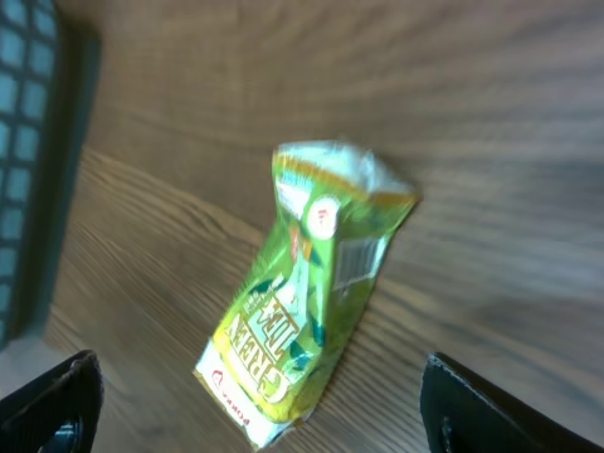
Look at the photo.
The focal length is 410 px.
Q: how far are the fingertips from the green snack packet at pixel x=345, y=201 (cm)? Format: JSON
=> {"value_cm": 7.3}
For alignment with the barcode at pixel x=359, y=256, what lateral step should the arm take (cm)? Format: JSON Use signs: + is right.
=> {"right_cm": 4.0}
